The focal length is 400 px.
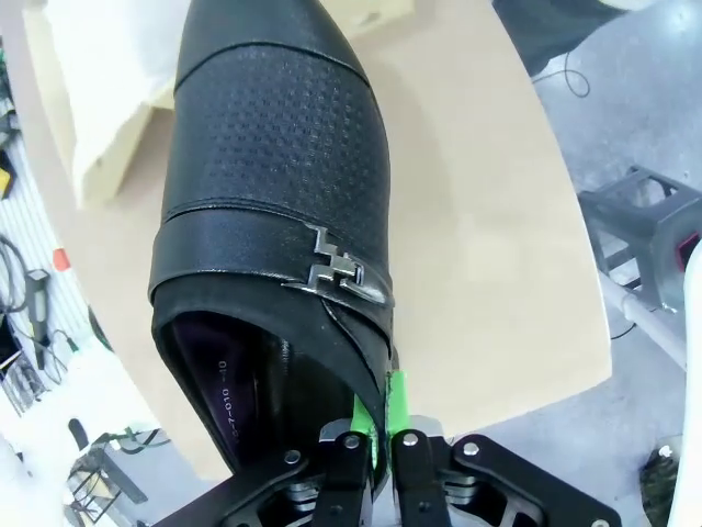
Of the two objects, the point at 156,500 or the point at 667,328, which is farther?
the point at 156,500

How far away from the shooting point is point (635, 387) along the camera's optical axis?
1.241 metres

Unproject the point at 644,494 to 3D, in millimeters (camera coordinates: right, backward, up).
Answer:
(1361, -1261, -1025)

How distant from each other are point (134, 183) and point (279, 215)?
0.381 metres

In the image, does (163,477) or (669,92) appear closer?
(669,92)

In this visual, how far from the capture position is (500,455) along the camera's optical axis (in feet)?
0.291

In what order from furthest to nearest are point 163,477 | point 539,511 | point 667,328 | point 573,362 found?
point 163,477 > point 667,328 > point 573,362 > point 539,511

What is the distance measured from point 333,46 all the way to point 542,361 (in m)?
0.368

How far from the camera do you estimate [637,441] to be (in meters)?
1.306

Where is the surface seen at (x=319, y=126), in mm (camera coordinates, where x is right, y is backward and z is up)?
(-10, -127, 49)

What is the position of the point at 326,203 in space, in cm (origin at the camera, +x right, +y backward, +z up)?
(-0.7, -12.2, 2.2)

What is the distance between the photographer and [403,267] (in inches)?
14.85

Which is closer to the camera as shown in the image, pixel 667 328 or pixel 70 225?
pixel 70 225

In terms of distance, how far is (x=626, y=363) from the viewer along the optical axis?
4.013 feet

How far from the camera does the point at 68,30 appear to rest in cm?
35.9

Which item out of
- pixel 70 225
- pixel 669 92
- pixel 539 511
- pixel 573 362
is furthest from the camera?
pixel 669 92

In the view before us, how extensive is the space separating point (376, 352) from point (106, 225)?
446 millimetres

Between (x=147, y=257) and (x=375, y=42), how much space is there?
344mm

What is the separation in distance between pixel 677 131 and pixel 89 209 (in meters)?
1.582

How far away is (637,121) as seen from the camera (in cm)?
98.0

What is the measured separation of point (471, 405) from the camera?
411 mm

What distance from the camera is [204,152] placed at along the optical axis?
0.117m

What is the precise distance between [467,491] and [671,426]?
1934 mm
